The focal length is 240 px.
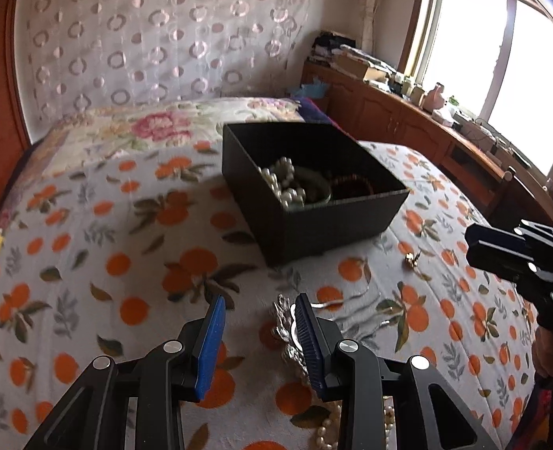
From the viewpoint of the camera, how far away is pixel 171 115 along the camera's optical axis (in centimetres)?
96.7

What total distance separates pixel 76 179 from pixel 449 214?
19.40 inches

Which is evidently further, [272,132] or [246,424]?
[272,132]

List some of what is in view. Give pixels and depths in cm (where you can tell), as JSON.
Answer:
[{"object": "orange-print sheet", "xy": [104, 256], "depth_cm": 15.1}, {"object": "dark red bead bracelet", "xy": [352, 185]}, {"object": "dark green bangle", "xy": [317, 187]}]

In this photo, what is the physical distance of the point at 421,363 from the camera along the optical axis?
6.4cm

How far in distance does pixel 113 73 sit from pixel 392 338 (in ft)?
6.915

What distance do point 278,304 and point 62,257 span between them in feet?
0.585

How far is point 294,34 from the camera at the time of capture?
162.4cm

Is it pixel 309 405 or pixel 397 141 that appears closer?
pixel 309 405

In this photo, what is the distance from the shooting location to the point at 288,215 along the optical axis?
5.42 inches

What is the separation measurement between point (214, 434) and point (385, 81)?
79.28 inches

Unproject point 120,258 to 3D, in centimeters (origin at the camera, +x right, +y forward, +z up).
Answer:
(-11.7, 15.4, -2.4)

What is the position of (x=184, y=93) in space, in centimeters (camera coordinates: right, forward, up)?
(-72.8, 167.5, 109.0)

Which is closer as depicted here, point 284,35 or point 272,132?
point 272,132

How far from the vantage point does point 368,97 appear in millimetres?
1431

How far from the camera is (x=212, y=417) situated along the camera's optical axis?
97 millimetres

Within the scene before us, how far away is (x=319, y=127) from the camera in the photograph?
251 mm

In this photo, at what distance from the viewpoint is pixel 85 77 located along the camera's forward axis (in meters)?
1.139
